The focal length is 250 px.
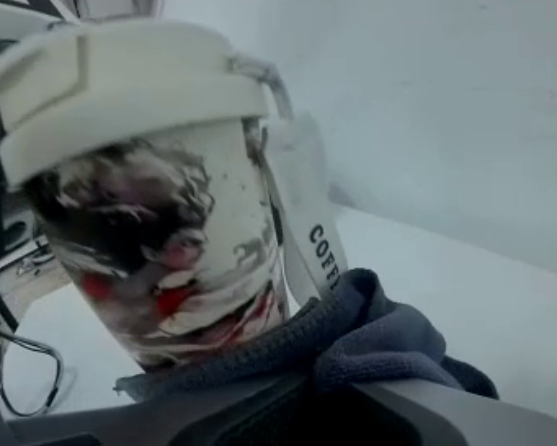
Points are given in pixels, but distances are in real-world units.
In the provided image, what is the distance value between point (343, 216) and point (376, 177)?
0.092m

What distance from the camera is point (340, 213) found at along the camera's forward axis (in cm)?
44.8

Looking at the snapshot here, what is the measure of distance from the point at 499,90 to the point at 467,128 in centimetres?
6.0

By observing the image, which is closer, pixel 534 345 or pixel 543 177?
pixel 534 345

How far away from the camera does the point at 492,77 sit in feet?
0.640

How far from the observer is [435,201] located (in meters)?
0.316

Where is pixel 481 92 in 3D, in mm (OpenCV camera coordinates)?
(229, -163, 213)

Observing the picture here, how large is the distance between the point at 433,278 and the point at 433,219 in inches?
4.76

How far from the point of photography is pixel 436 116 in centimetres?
27.6

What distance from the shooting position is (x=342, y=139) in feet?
1.503

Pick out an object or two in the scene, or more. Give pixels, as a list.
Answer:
- cloth (352,329)
- cup (147,213)

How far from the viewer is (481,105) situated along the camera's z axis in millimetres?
218

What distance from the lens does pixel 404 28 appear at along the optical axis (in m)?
0.270

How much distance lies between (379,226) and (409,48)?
0.273 metres

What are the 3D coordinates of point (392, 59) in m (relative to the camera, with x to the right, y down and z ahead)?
(0.157, -0.247, 0.305)

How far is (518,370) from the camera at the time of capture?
12.3 cm

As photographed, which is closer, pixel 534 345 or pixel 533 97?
pixel 534 345
